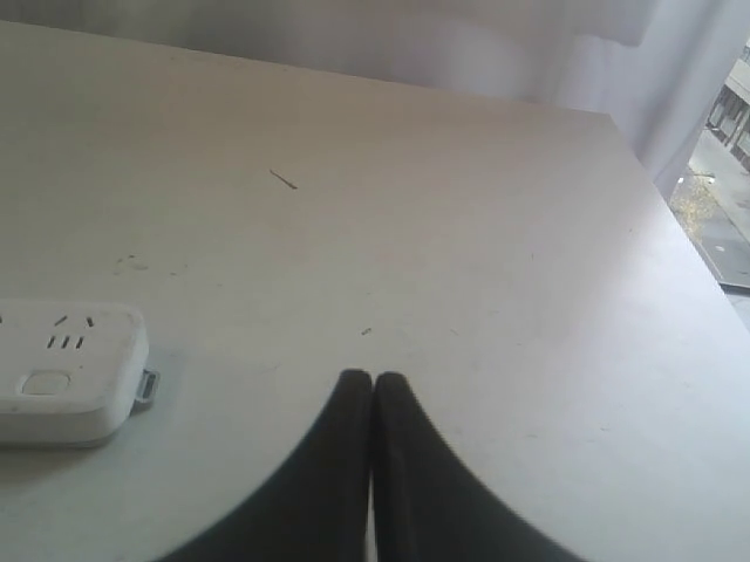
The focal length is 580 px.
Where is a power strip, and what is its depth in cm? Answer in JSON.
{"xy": [66, 370], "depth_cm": 25.2}
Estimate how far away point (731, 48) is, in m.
0.621
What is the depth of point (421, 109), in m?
0.601
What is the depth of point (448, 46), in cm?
64.4
